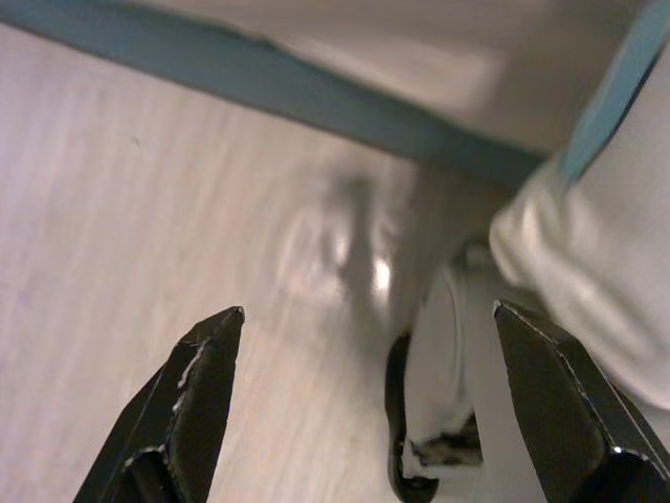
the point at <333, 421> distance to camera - 53.5 cm
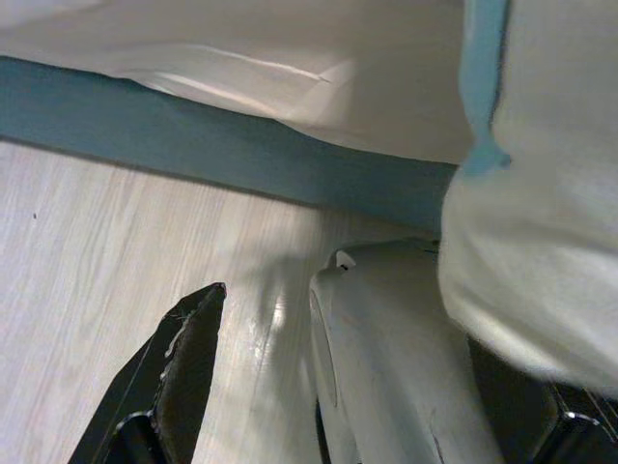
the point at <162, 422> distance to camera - 7.0 cm
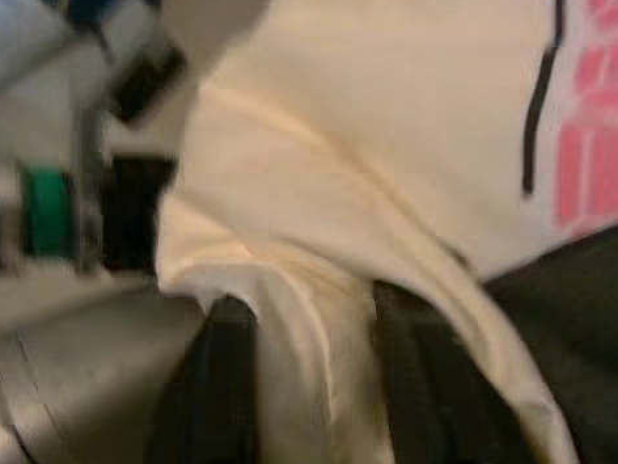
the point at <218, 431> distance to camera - 6.9 cm
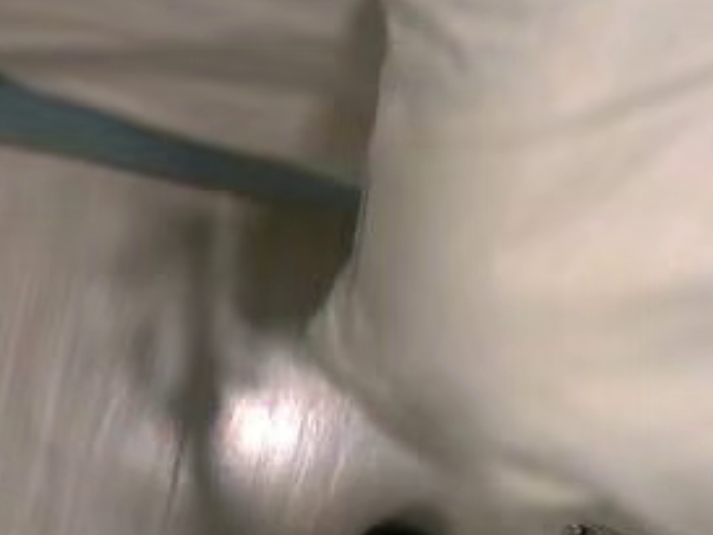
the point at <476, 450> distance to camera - 24.7 cm
